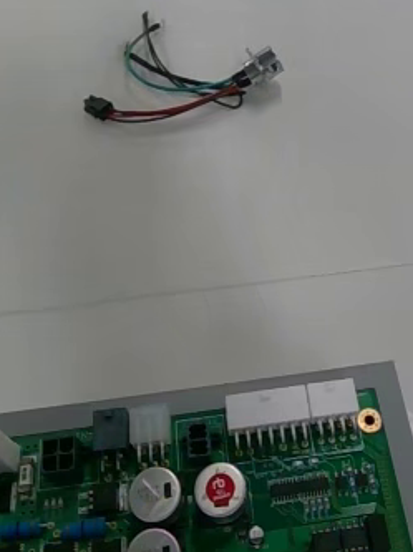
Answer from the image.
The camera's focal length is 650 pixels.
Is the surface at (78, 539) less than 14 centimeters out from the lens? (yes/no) No
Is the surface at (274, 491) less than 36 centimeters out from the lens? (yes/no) Yes
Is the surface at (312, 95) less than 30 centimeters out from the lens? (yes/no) No
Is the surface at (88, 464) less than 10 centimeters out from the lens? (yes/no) No
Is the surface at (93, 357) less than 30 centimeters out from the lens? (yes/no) No
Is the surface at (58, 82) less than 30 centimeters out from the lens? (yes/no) No
